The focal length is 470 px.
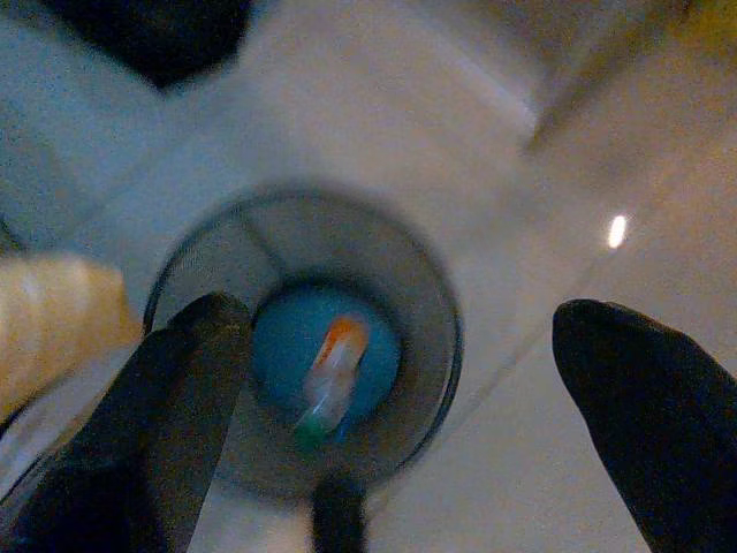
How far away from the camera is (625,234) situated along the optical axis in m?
0.66

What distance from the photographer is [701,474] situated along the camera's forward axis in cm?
6.2

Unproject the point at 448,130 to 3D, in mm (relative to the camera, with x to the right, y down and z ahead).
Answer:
(120, -210, 686)

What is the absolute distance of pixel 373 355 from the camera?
0.57 meters

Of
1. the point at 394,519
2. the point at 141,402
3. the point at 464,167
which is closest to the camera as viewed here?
the point at 141,402

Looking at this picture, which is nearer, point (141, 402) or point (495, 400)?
point (141, 402)

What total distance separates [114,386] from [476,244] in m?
0.61

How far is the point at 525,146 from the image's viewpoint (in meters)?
0.68

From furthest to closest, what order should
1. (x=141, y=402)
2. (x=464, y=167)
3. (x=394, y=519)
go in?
(x=464, y=167), (x=394, y=519), (x=141, y=402)

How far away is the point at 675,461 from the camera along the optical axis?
0.07m

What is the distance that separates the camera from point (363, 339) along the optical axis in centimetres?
56.7

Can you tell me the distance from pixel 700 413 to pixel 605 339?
0.87 inches

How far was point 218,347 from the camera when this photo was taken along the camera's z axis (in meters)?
0.08

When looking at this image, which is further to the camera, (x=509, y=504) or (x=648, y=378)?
(x=509, y=504)

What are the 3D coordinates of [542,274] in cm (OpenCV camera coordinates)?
(24.2, 0.1, 64.5)

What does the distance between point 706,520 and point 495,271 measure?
597 mm

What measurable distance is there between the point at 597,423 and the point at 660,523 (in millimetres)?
20

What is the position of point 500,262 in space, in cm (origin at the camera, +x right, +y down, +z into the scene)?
(18.4, -1.6, 64.5)

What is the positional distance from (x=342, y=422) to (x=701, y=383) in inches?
20.02

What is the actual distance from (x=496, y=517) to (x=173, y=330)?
23.07 inches

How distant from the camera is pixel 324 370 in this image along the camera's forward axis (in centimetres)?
54.6

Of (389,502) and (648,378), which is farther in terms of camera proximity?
(389,502)

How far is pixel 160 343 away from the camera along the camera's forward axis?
7.6cm
